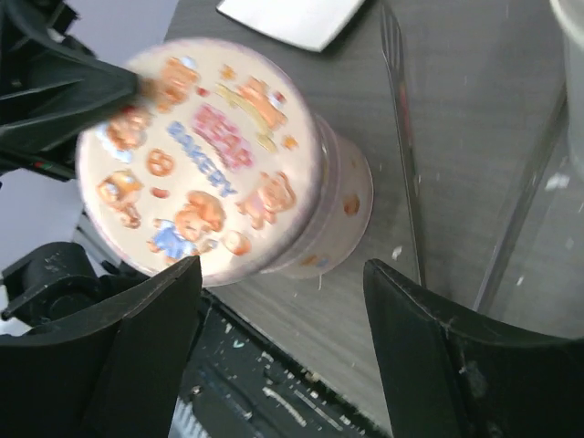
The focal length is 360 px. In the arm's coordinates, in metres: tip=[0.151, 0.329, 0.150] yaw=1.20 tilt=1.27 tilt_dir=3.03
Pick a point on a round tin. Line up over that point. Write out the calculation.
Round tin: pixel (207, 169)
Spot straight below the gripper: (414, 293)
Error right in the picture ~ -0.046 m
Error up in the picture ~ 0.056 m
Picture right, in the arm's axes = (cos(yaw), sin(yaw)) = (cos(1.20), sin(1.20)) = (0.362, 0.932)
Picture up, in the arm's axes = (-sin(yaw), cos(yaw)) = (-0.932, 0.362)
Move = error right * picture right + error up * picture up = -0.046 * (0.362, 0.932) + 0.056 * (-0.932, 0.362) = (-0.069, -0.023) m
Target = tip + move = (0.151, 0.329) + (-0.069, -0.023) = (0.082, 0.306) m
Distance to move = sqrt((-0.069)**2 + (-0.023)**2) = 0.073 m
Lined up to begin with (within 0.02 m)? 0.073 >= 0.02, so no
